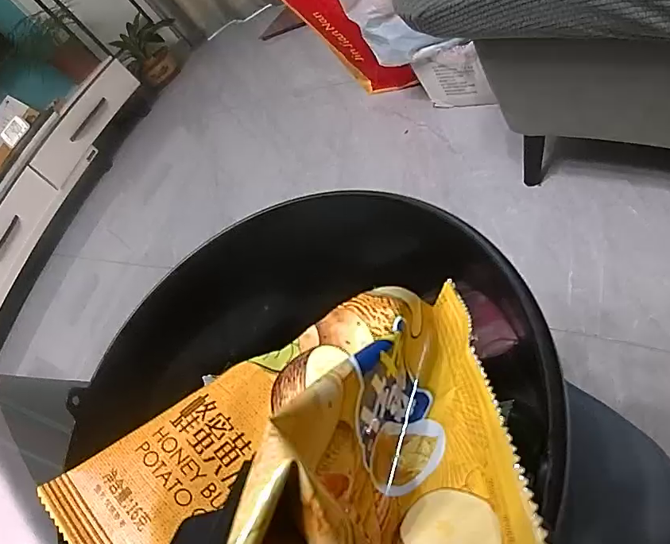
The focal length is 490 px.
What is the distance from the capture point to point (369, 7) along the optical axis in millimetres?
790

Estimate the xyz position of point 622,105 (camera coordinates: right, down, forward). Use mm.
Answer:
(339, -216, 496)

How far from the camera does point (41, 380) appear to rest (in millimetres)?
580

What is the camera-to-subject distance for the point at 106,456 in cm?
12.8

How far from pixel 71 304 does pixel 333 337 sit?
152.3 cm

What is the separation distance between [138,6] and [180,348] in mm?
2645

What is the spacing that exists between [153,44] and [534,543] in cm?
269.9

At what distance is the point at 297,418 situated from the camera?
0.09 m

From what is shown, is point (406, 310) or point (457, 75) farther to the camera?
point (457, 75)

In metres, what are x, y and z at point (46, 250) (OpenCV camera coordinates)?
(-1.200, -0.131, 1.792)

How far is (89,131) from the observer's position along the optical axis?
1.87 metres

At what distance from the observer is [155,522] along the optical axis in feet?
0.37

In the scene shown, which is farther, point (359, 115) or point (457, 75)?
point (359, 115)

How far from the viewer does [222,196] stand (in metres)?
1.21

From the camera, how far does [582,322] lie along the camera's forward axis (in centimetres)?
55.7

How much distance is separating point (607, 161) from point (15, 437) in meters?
0.84

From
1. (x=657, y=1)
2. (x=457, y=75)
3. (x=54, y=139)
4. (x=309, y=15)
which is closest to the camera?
(x=657, y=1)

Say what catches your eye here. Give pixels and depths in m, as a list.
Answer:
- round black trash bin (183, 294): 0.249 m
- folded yellow potato chip bag (389, 468): 0.103 m
